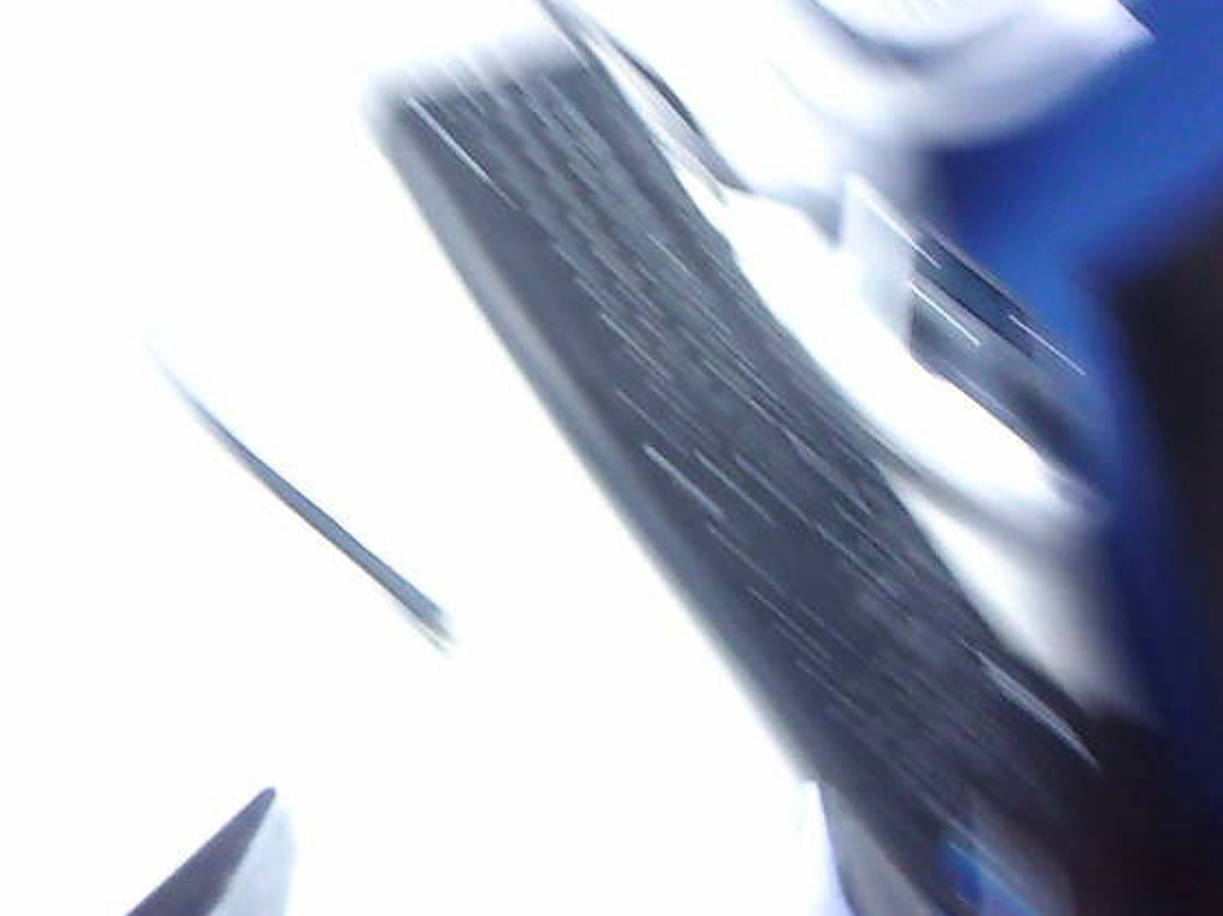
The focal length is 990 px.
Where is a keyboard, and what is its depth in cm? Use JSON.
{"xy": [730, 452], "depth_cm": 48.7}
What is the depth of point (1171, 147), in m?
0.595
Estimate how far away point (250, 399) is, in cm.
38.8
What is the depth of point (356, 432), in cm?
40.5
